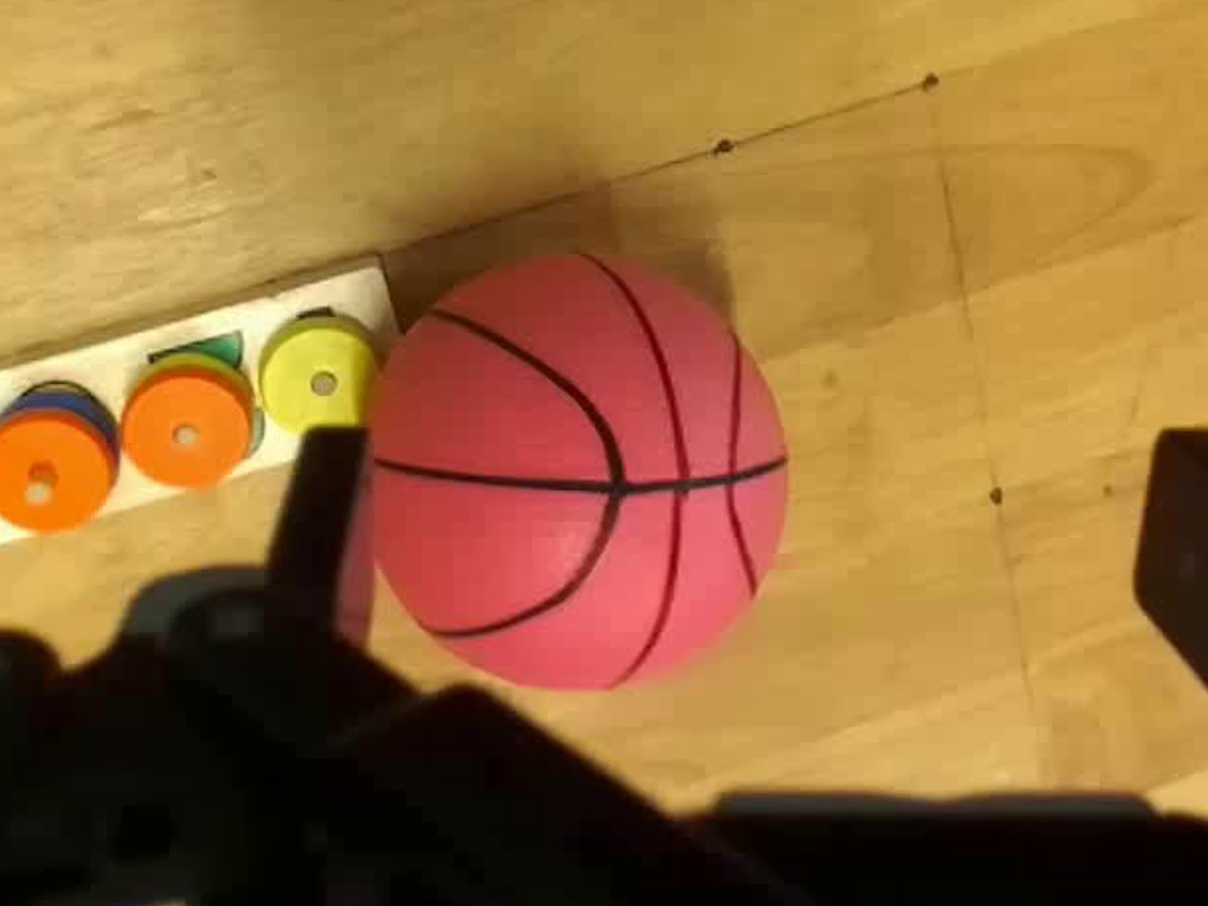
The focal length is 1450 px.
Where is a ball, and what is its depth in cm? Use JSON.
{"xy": [576, 424], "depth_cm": 35.2}
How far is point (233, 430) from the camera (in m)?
0.42
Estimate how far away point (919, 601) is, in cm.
51.7
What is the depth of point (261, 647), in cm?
11.2
